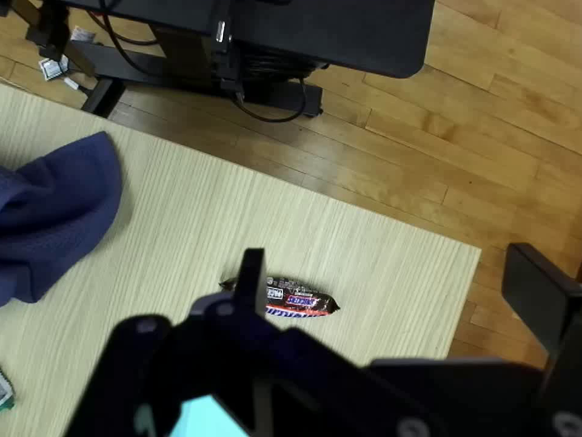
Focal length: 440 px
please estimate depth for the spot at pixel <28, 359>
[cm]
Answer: 46.2 cm
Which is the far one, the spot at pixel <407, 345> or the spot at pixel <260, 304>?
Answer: the spot at pixel <407, 345>
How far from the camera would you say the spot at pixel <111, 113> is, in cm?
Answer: 119.5 cm
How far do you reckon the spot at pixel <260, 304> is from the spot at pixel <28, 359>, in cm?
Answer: 43.0 cm
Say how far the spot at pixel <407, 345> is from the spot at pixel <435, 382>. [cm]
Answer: 45.2 cm
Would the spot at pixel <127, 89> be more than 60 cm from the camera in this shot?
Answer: yes
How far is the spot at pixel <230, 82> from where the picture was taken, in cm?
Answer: 50.8 cm
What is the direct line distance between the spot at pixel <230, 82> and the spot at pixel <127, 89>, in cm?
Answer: 81.1 cm
